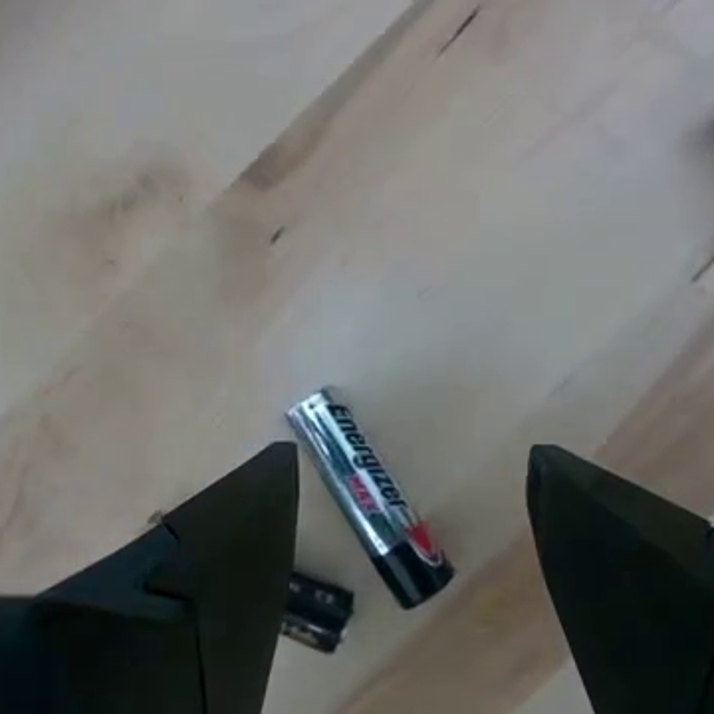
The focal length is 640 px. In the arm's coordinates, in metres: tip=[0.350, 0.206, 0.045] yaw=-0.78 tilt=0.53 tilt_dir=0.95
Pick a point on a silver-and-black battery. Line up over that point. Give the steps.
Silver-and-black battery: at (369, 496)
Where the gripper would land: (419, 475)
Gap right in the picture ≈ -0.011 m
Gap up in the picture ≈ -0.005 m
Picture right, in the arm's axes = (cos(yaw), sin(yaw)) = (cos(-0.78), sin(-0.78)) = (0.711, -0.703)
Picture up, in the arm's axes = (-sin(yaw), cos(yaw)) = (0.703, 0.711)
Move = gap right × picture right + gap up × picture up = -0.011 × (0.711, -0.703) + (-0.005) × (0.703, 0.711) = (-0.011, 0.004) m
Target = tip + move = (0.350, 0.206) + (-0.011, 0.004) = (0.339, 0.210) m
Length of the move = √((-0.011)² + 0.004²) = 0.012 m
Lined up before moving (within 0.02 m)? 0.012 < 0.02, so yes
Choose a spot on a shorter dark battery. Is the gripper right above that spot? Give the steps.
Shorter dark battery: at (314, 605)
Where the gripper would land: (419, 475)
Gap right in the picture ≈ -0.023 m
Gap up in the picture ≈ -0.028 m
Picture right, in the arm's axes = (cos(yaw), sin(yaw)) = (cos(-0.78), sin(-0.78)) = (0.711, -0.703)
Picture up, in the arm's axes = (-sin(yaw), cos(yaw)) = (0.703, 0.711)
Move = gap right × picture right + gap up × picture up = -0.023 × (0.711, -0.703) + (-0.028) × (0.703, 0.711) = (-0.036, -0.004) m
Target = tip + move = (0.350, 0.206) + (-0.036, -0.004) = (0.314, 0.202) m
Length of the move = √((-0.036)² + (-0.004)²) = 0.036 m
Lined up (within 0.02 m)? 0.036 ≥ 0.02, so no
